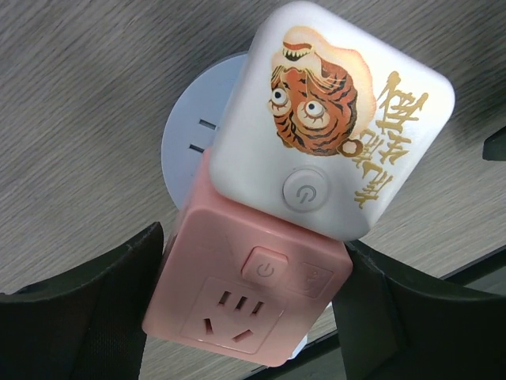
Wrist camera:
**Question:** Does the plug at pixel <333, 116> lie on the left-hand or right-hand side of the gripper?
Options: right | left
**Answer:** right

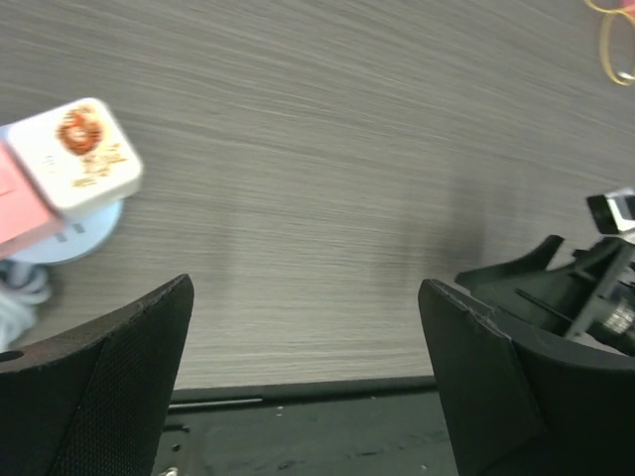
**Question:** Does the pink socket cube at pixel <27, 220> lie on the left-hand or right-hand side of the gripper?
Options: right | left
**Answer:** left

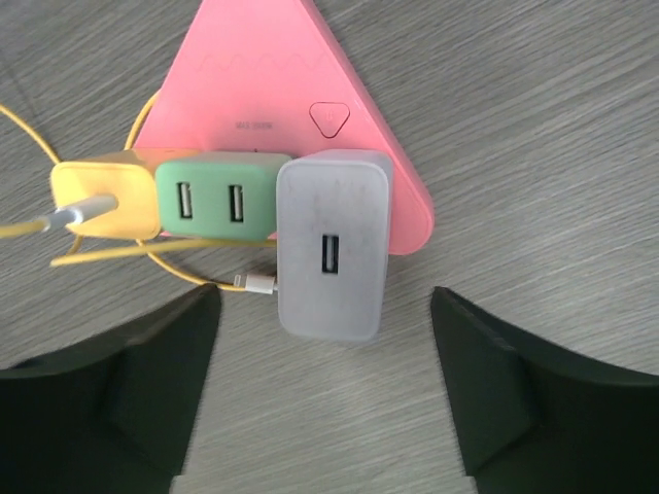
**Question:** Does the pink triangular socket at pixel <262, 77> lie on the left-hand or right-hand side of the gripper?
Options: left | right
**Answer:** left

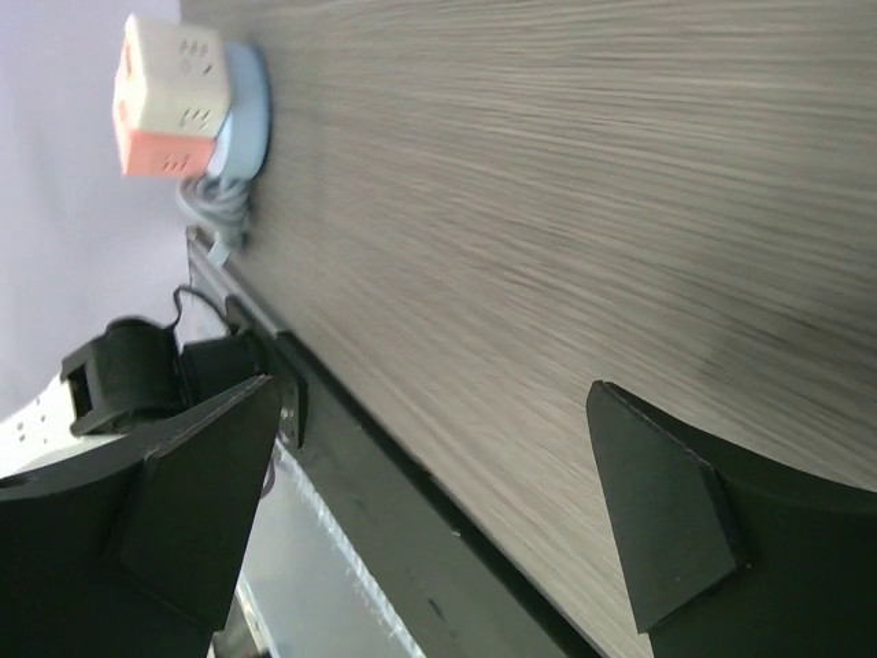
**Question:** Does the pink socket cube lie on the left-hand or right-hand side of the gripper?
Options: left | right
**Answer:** left

